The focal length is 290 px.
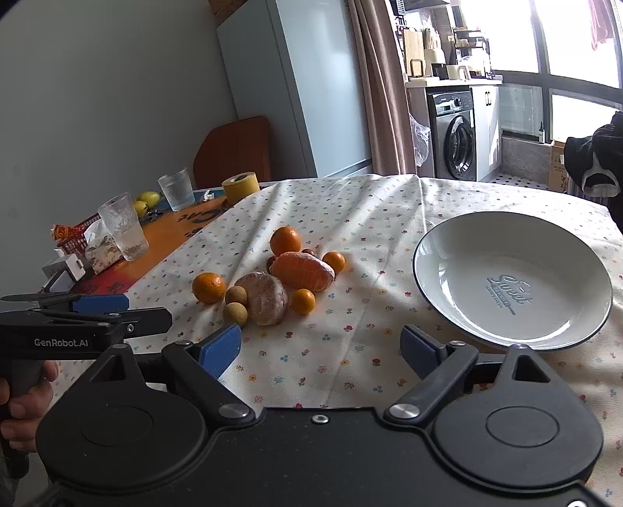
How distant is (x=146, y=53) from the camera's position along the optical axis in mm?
913

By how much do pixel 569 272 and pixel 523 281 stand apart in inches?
2.27

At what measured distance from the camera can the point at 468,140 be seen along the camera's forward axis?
1.727 meters

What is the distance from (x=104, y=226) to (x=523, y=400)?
0.716 m

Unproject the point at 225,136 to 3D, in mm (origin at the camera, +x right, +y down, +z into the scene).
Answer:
(-438, -561, 1218)

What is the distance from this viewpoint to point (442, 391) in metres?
0.063

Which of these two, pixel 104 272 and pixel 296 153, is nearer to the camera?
pixel 104 272

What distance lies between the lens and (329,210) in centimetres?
48.1

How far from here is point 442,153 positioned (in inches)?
61.62

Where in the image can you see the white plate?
(565, 250)

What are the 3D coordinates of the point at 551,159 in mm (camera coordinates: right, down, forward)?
(1802, -759, 1624)

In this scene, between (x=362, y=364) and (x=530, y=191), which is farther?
(x=530, y=191)

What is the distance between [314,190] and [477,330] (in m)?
0.440

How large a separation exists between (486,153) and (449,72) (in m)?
0.782

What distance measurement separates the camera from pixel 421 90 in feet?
4.396

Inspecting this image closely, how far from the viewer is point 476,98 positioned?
1.671m

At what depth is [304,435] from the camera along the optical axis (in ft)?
0.165

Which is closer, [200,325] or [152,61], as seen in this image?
[200,325]
